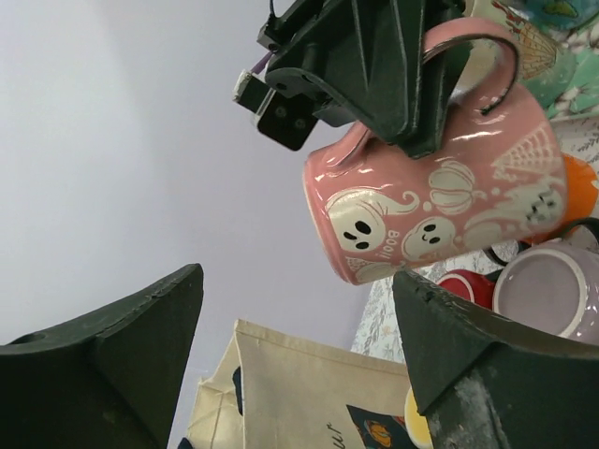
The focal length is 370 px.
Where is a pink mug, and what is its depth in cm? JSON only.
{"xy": [389, 210], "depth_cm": 17.9}
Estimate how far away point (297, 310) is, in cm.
64.9
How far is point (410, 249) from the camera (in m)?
0.188
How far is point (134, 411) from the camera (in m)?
0.090
